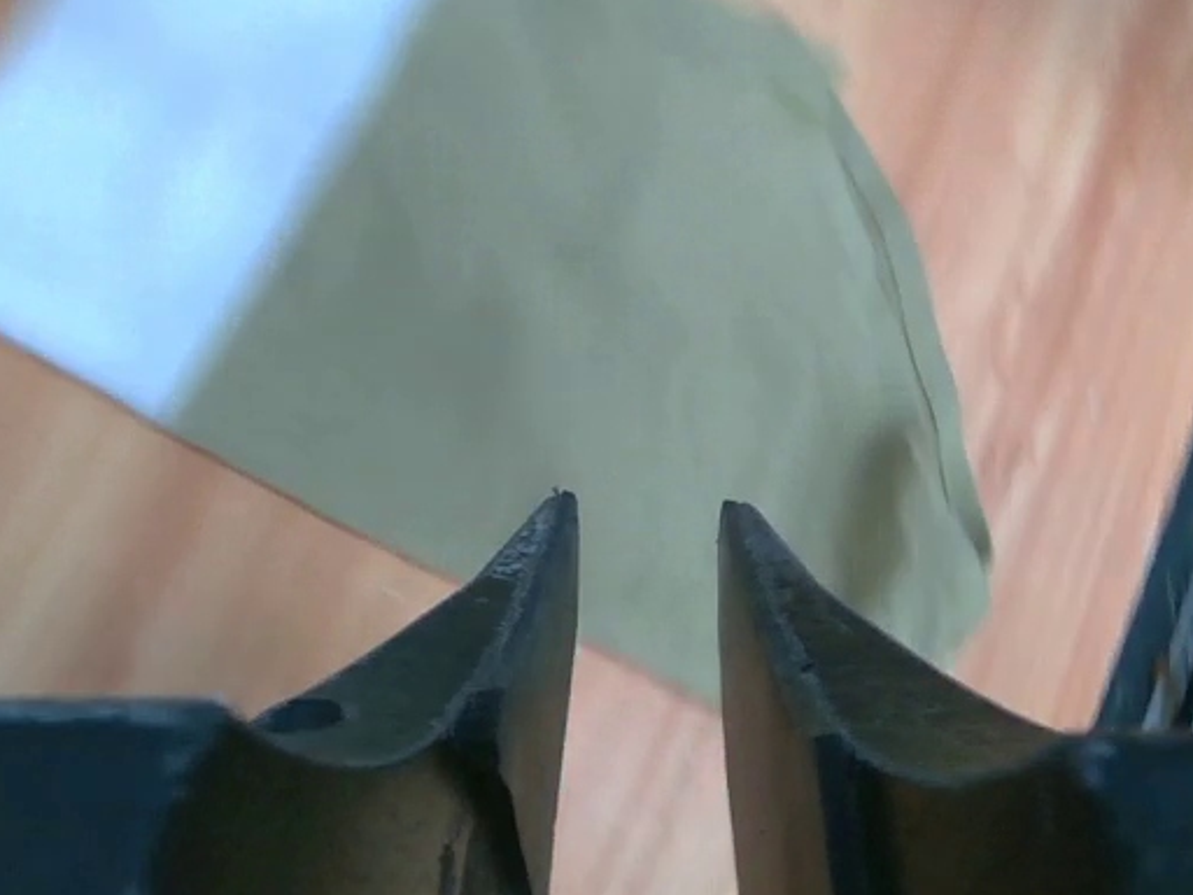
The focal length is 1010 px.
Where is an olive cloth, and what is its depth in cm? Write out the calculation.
Location: (593, 299)
Endpoints: (347, 156), (977, 501)
Size in pixels = sqrt((977 - 347)^2 + (501 - 156)^2) = 718 px
Physical size: about 20.2 cm
Depth = focal length * physical size / size in pixels = 1010 * 20.2 / 718 = 28.4 cm
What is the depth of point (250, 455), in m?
0.24
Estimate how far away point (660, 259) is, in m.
0.28
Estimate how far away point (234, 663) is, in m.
0.24
